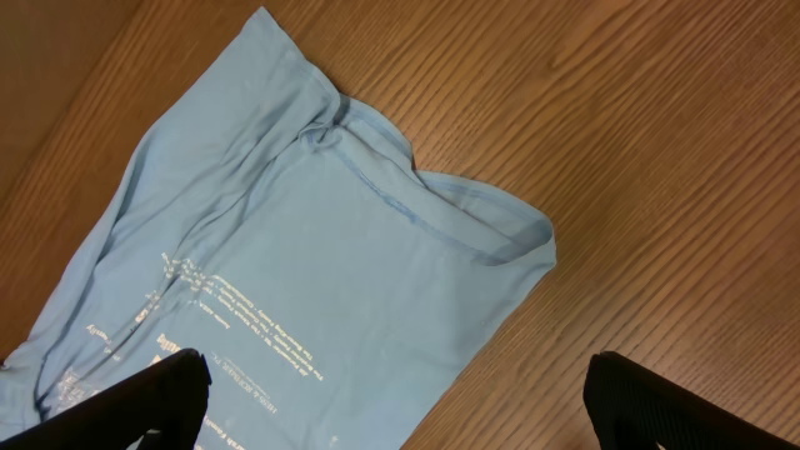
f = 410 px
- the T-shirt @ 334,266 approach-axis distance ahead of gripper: 27.4 cm
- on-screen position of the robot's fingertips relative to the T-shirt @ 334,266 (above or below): below
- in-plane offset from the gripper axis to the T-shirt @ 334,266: left: 6.3 cm, down: 13.4 cm
